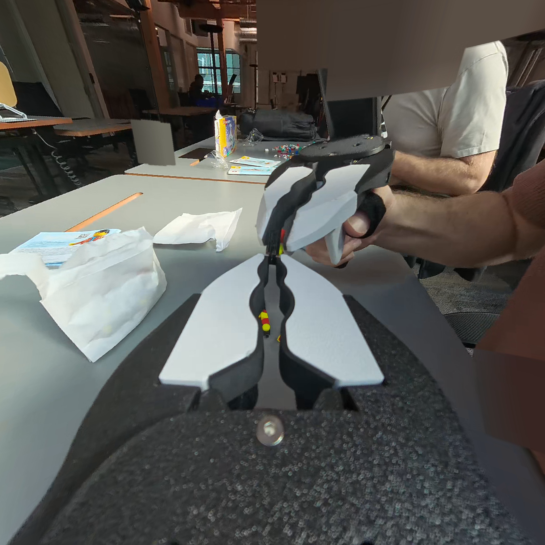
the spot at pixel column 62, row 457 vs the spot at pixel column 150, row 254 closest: spot at pixel column 62, row 457
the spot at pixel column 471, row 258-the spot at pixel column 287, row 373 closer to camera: spot at pixel column 287, row 373
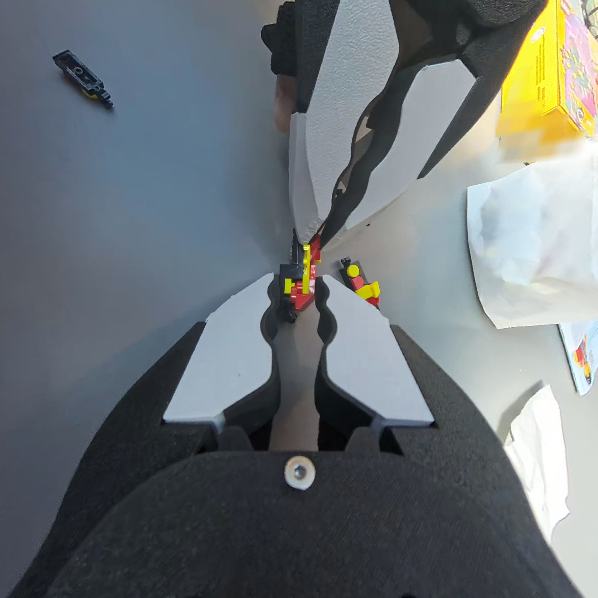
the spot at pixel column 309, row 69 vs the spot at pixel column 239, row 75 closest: spot at pixel column 309, row 69
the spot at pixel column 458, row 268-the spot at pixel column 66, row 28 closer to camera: spot at pixel column 66, row 28
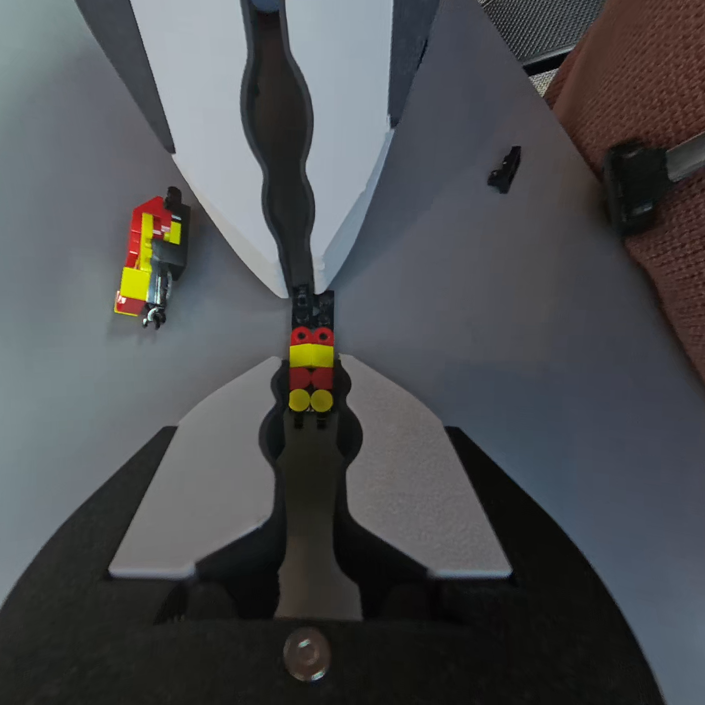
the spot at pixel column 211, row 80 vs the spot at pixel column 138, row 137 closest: spot at pixel column 211, row 80
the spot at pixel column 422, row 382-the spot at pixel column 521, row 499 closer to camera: spot at pixel column 521, row 499
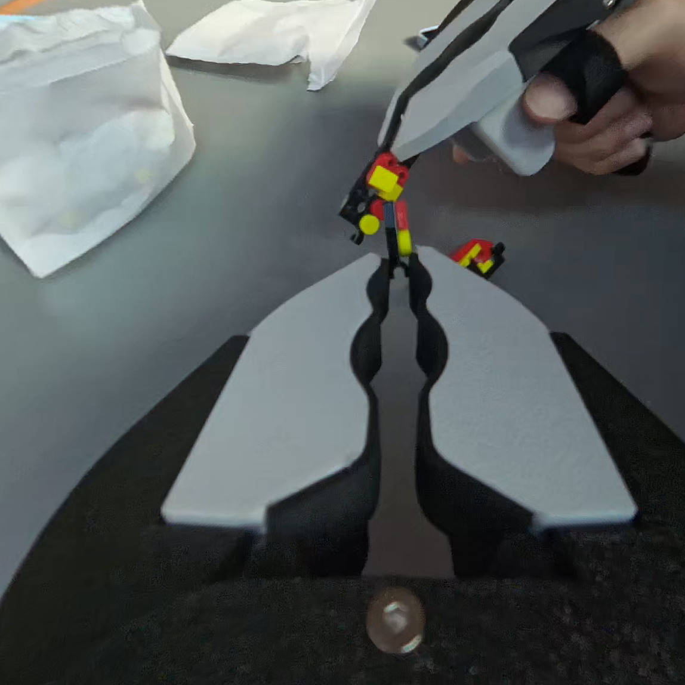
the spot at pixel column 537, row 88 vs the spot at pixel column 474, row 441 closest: spot at pixel column 474, row 441
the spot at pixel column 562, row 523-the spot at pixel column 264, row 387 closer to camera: spot at pixel column 562, row 523
